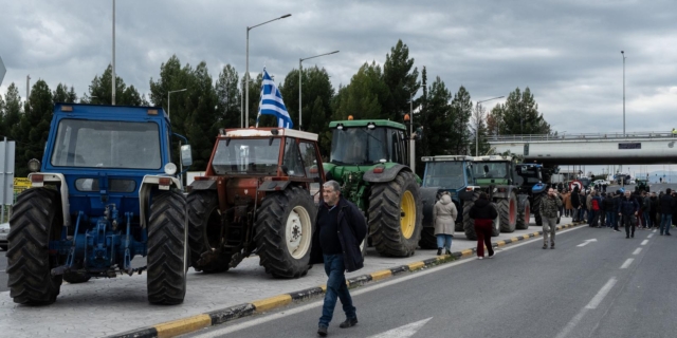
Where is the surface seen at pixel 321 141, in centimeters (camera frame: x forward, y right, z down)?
(5184, -127, -203)

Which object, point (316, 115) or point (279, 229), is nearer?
point (279, 229)

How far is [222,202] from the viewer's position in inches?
511

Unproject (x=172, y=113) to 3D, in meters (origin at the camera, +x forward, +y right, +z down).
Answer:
(63.38, -14.68, -4.92)

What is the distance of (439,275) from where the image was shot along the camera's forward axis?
14.2 meters

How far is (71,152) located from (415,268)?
7661 millimetres

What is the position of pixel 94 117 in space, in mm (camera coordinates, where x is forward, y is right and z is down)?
(9914, -3382, -712)

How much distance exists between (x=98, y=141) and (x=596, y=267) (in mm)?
10979

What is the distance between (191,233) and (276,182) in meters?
1.78

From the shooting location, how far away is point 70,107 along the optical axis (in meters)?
9.88

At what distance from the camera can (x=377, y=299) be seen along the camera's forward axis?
10992mm

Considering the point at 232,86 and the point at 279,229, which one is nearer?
the point at 279,229

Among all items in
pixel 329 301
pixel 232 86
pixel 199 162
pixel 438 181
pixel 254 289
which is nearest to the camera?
pixel 329 301

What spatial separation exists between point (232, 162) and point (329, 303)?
5594 mm

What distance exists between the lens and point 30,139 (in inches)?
2174

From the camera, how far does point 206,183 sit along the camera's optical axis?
41.4 ft

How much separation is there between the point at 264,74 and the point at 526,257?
9.76 metres

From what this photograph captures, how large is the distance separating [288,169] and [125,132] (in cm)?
354

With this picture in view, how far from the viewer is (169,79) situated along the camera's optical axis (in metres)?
71.6

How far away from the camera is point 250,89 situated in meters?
64.9

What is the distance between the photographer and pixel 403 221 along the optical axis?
16781 mm

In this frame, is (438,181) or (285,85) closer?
(438,181)

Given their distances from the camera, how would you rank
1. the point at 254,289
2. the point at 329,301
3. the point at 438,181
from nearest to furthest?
the point at 329,301 < the point at 254,289 < the point at 438,181
